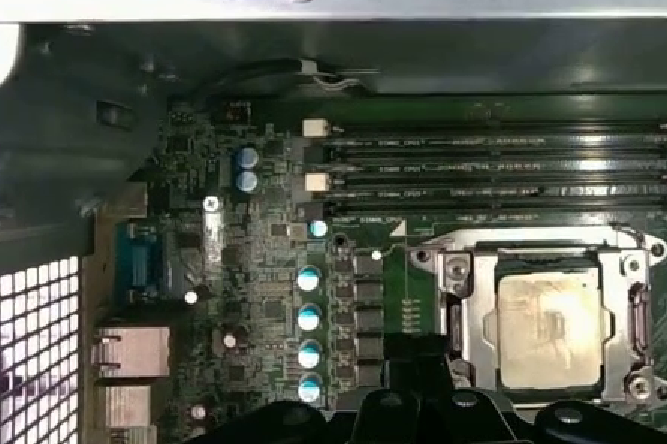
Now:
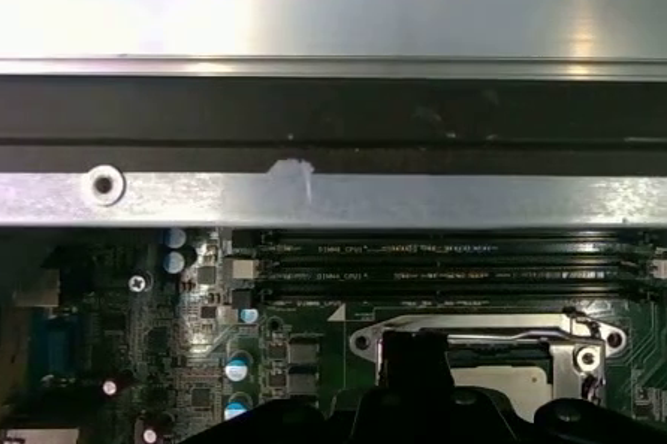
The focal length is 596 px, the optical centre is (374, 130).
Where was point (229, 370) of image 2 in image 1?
[301, 280]
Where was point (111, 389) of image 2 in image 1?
[192, 299]
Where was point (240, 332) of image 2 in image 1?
[308, 248]
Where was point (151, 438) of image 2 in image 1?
[231, 343]
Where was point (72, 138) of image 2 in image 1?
out of view
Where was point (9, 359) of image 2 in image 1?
[102, 266]
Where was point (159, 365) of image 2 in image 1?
[233, 280]
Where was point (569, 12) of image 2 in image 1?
out of view
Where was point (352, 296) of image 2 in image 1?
[412, 212]
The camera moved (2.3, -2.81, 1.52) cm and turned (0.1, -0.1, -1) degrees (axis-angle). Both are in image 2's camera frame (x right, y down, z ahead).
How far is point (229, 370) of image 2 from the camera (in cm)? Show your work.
Same point in image 1: (301, 280)
Lens distortion: small
Corrected for the turn = (301, 280) rotated by (-0.1, 0.1, 1) degrees = (299, 280)
Disparity in y = 280 - 370 = -90 px
Pixels from centre = 280 - 130 = 150 px
Depth = (focal length · move down - pixels from centre · move ahead) / disparity = (596 · (-2.81) - 150 · 1.52) / (-90) = (-1674.76 - 228) / (-90) = -1902.76 / (-90) = 21.1 cm
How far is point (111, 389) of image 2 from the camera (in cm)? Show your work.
Same point in image 1: (192, 299)
Lens distortion: small
Corrected for the turn = (192, 299) rotated by (-0.1, 0.1, 1) degrees = (190, 297)
Disparity in y = 297 - 389 = -92 px
Pixels from centre = 297 - 130 = 167 px
Depth = (focal length · move down - pixels from centre · move ahead) / disparity = (596 · (-2.81) - 167 · 1.52) / (-92) = (-1674.76 - 253.84) / (-92) = -1928.6 / (-92) = 21.0 cm
